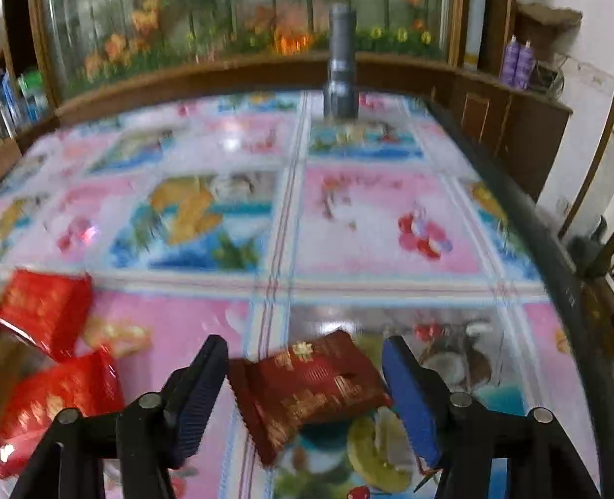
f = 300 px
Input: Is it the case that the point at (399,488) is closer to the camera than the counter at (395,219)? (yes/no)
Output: yes
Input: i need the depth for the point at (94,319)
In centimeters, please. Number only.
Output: 15.0
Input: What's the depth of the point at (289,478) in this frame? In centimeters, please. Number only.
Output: 9.6
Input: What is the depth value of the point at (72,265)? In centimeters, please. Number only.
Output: 18.3
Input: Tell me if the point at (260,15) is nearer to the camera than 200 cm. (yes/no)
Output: yes
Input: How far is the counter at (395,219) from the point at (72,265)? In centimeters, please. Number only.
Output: 25.0
